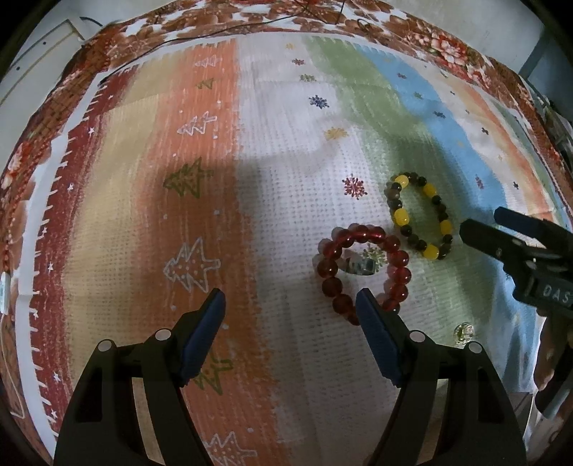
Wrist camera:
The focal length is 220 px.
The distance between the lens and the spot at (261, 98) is 20.0 centimeters.
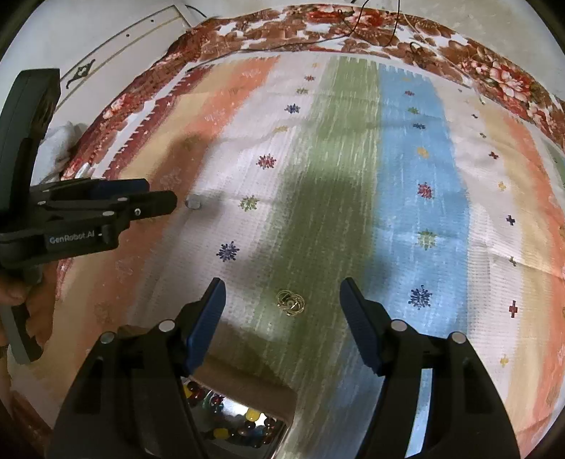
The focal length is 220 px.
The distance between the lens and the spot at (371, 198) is 21.6 centimeters.
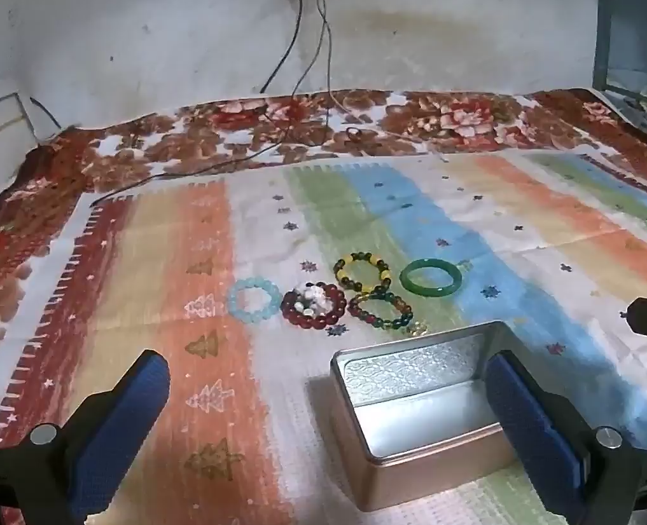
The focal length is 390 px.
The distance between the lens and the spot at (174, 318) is 40.1 centimeters.
